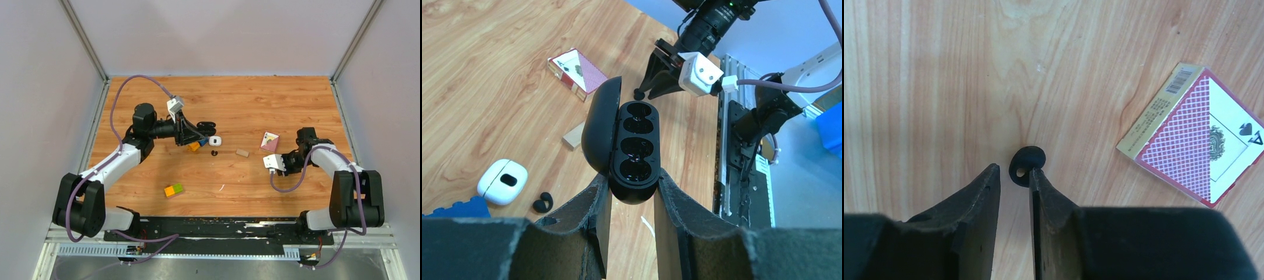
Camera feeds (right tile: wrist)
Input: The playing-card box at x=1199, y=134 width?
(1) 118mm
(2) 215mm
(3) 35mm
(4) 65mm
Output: 4
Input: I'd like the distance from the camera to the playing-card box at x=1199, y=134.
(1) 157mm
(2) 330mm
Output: 1
